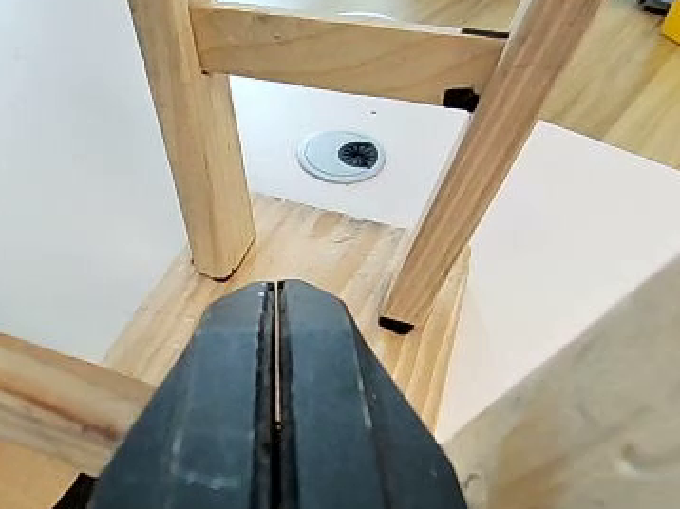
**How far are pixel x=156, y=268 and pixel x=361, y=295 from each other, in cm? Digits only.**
10.2

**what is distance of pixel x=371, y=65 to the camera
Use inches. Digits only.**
7.3

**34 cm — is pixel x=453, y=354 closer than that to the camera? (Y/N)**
Y

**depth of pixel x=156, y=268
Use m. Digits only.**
0.277

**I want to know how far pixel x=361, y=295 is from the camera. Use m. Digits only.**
0.266

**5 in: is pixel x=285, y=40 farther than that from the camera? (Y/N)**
Y

